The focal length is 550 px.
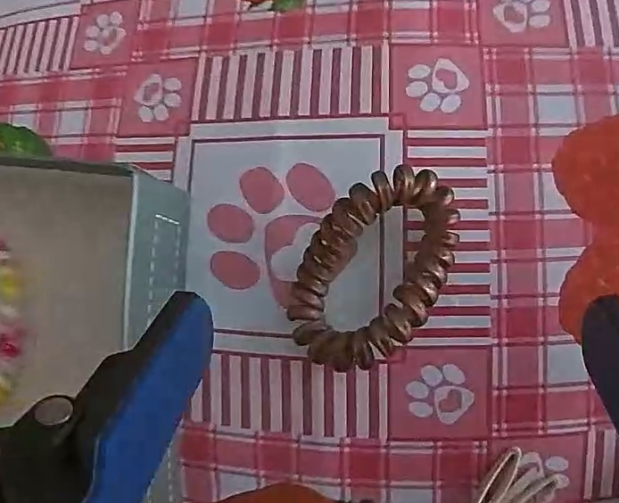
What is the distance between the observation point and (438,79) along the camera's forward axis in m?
0.16

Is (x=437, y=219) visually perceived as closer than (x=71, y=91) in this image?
Yes

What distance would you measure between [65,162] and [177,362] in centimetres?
8.2

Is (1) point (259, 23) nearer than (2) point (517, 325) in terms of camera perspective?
No

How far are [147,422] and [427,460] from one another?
9.6 centimetres

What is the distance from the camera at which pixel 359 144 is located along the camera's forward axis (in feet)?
0.55

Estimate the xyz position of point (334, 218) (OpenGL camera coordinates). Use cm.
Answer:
(0.7, 0.9, -15.9)

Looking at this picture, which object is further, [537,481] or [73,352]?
[73,352]

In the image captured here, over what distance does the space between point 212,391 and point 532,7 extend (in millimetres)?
164

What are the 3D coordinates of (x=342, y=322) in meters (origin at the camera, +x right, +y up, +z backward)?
(0.010, -0.021, -0.165)

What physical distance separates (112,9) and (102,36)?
12mm

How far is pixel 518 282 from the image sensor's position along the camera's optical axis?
0.506 ft

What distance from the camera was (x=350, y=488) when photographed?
16.0 centimetres

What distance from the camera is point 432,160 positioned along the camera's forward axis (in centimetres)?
16.3

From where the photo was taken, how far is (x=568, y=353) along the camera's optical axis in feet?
0.49

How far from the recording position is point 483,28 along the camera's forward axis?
0.16 m

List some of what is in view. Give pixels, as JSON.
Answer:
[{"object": "brown spiral hair tie", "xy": [373, 265]}]

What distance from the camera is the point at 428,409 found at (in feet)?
0.52
